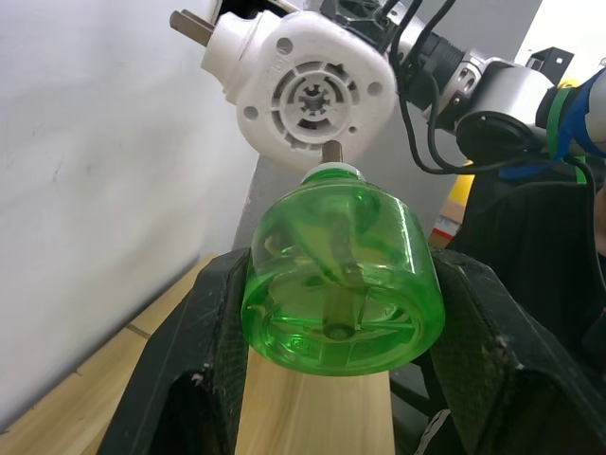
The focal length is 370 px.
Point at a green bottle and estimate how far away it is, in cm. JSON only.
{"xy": [344, 296], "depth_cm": 7.1}
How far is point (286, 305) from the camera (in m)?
0.07
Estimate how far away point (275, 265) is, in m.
0.07
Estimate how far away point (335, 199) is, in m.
0.08
